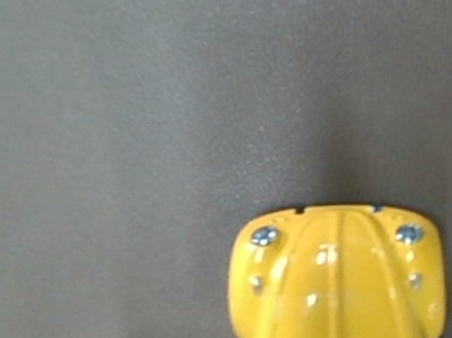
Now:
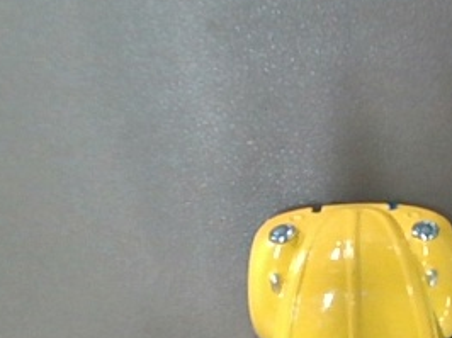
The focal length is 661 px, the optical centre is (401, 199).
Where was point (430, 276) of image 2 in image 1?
moved
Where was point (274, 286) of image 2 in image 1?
moved
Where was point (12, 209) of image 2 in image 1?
out of view
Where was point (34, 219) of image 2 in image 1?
out of view
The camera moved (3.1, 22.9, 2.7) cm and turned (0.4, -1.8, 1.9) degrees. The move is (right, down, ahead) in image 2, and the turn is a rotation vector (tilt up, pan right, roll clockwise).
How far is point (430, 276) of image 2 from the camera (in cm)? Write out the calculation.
In image 1: it moved, so can't triangulate
Estimated depth ≈ 14.2 cm
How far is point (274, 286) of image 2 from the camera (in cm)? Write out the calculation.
In image 1: it moved, so can't triangulate
Estimated depth ≈ 13.9 cm
